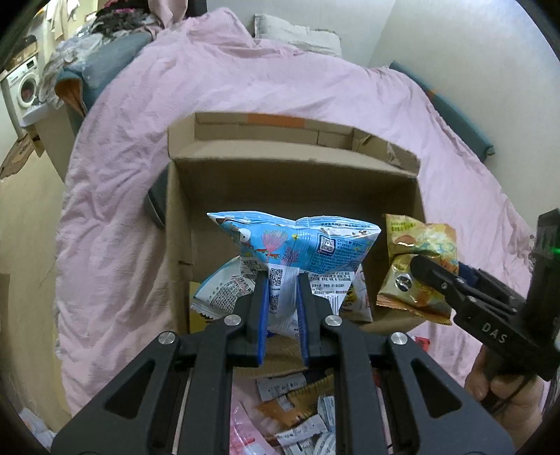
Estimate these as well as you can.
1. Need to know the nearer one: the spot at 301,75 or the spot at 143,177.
The spot at 143,177
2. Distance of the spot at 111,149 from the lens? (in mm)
Approximately 258mm
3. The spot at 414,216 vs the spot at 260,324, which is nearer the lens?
The spot at 260,324
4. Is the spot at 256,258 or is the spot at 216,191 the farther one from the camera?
The spot at 216,191
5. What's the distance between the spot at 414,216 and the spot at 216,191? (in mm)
Approximately 242mm
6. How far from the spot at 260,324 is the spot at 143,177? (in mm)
Approximately 327mm
